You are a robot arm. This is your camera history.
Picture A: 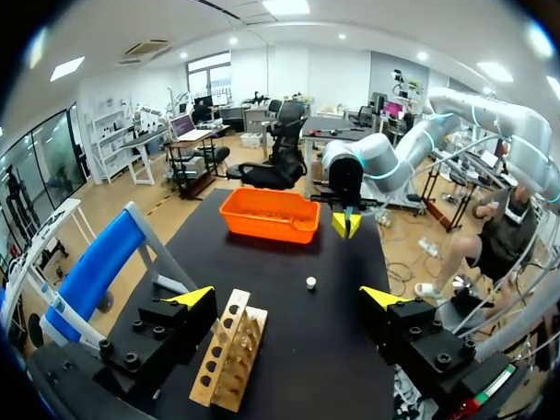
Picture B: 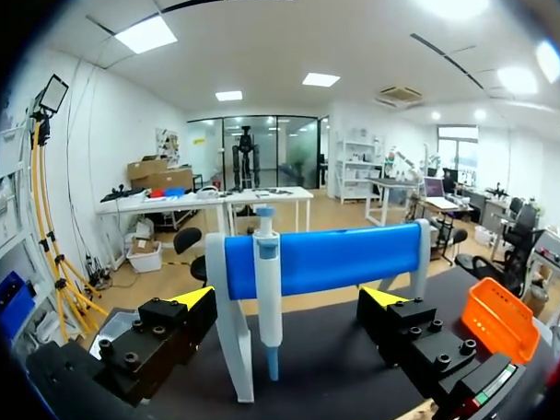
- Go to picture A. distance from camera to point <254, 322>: 0.3 meters.
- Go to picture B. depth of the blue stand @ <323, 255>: 0.2 meters.
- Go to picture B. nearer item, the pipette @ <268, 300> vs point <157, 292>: The pipette @ <268, 300>.
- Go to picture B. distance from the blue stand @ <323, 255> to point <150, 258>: 2.1 meters.
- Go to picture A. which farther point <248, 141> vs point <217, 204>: Point <248, 141>.
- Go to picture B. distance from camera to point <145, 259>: 1.7 meters.
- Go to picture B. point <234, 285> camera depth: 0.2 meters.
